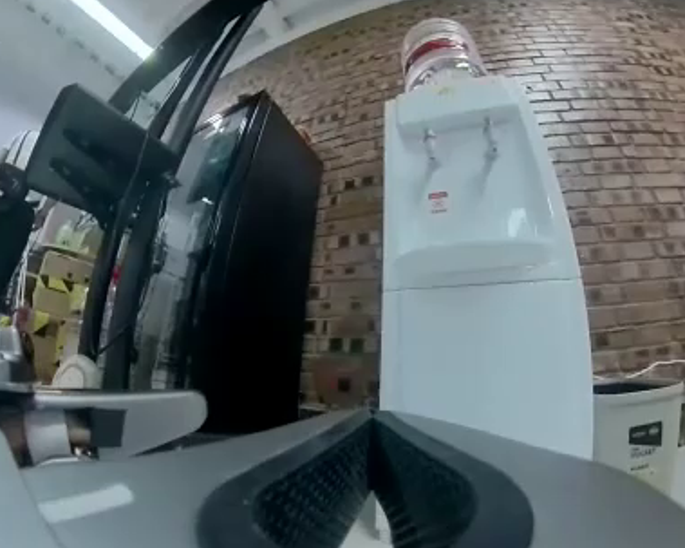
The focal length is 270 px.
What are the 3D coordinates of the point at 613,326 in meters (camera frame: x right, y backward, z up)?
(0.711, -0.511, -0.137)

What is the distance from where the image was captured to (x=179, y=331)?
0.556m

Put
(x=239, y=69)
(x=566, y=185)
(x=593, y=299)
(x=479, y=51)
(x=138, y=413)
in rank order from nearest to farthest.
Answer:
(x=138, y=413), (x=593, y=299), (x=566, y=185), (x=479, y=51), (x=239, y=69)

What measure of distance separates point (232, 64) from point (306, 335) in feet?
7.741

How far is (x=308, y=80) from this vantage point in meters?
1.372

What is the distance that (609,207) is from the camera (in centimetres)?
58.8

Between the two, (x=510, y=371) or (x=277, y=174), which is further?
(x=277, y=174)

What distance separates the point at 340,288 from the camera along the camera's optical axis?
897 millimetres

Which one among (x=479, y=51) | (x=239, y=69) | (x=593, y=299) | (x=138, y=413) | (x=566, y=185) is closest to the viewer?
(x=138, y=413)

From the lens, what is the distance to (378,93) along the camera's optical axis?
1.108m

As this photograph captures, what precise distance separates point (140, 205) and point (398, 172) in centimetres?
51.8

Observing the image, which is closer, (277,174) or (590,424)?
(590,424)

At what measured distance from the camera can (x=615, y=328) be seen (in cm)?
50.7

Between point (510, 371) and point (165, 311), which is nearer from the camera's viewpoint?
point (510, 371)

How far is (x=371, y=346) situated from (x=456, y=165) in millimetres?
553

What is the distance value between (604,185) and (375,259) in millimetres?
790

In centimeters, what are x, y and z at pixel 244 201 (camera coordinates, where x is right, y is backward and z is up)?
(-24.8, -67.4, 18.2)

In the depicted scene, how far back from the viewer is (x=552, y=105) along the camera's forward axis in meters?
0.752

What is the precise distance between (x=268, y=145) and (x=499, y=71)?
1.000 m

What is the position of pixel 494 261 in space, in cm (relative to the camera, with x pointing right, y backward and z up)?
(21.1, -34.5, 1.9)

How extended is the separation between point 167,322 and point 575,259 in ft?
2.599

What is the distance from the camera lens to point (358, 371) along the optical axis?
0.789 metres

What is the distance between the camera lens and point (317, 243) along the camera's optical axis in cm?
99.2
